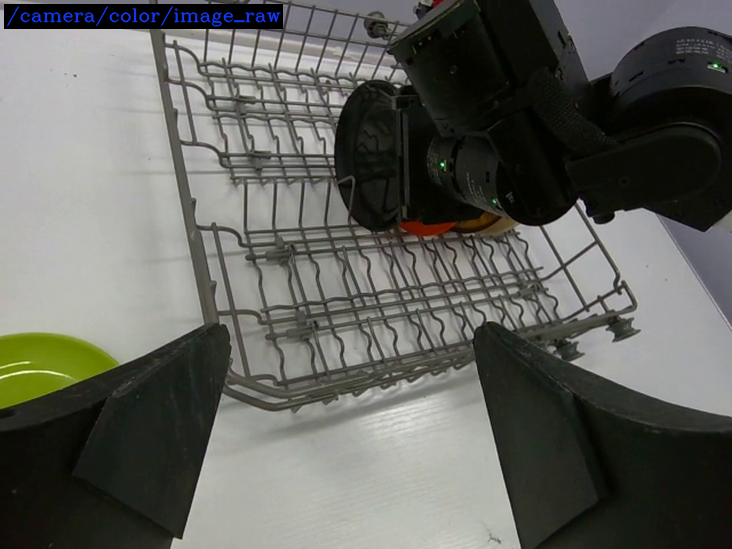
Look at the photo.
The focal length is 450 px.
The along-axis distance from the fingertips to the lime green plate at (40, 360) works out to 76 mm.
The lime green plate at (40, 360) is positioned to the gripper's left.
